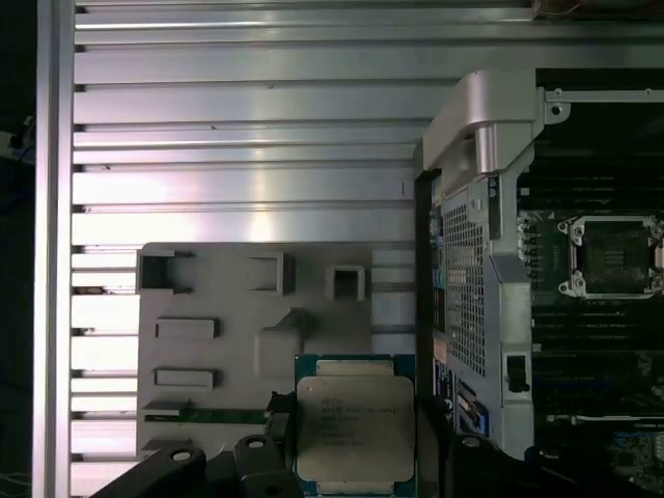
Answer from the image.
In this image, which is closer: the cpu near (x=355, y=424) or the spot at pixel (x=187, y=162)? Looks like the cpu near (x=355, y=424).
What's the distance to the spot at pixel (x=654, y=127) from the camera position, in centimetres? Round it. 30 cm.
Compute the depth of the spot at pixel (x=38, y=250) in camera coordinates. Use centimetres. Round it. I'd say 39 cm.
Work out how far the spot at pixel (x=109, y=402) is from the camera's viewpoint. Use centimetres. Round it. I'd say 39 cm.
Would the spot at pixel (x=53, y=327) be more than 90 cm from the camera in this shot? No.
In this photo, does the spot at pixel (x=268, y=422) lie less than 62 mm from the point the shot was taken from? No.
